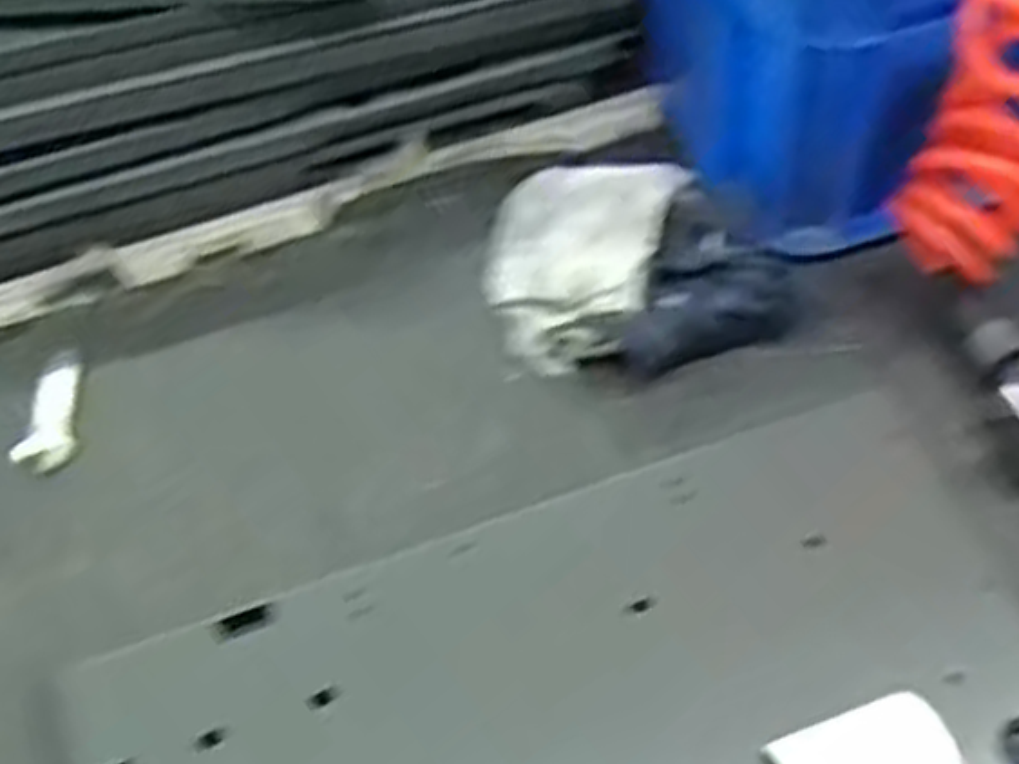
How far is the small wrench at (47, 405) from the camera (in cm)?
65.7
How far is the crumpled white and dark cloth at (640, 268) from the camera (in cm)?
68.1
